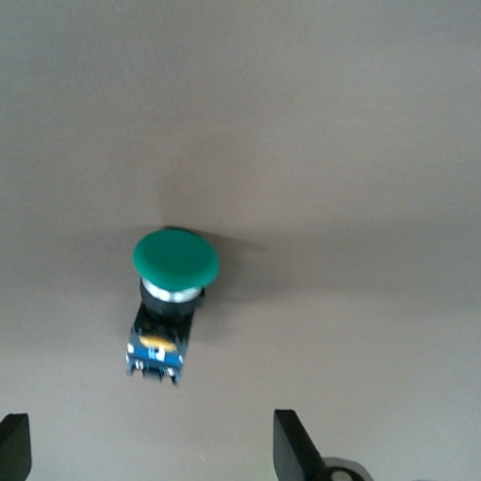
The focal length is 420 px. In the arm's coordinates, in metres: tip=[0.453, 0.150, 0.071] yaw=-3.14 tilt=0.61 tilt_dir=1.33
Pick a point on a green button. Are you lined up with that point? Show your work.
Green button: at (173, 258)
Where the gripper would land if it went straight down: (174, 331)
Offset right in the image ≈ -0.003 m
Offset up in the image ≈ 0.035 m
Image right, in the arm's axes = (cos(yaw), sin(yaw)) = (cos(-3.14), sin(-3.14)) = (-1.000, -0.002)
Image up, in the arm's axes = (-sin(yaw), cos(yaw)) = (0.002, -1.000)
Move = offset right × image right + offset up × image up = -0.003 × (-1.000, -0.002) + 0.035 × (0.002, -1.000) = (0.003, -0.035) m
New position = tip + move = (0.453, 0.150) + (0.003, -0.035) = (0.456, 0.115) m
Length of the move = √(0.003² + (-0.035)²) = 0.035 m
Lined up (within 0.02 m)? 0.035 ≥ 0.02, so no
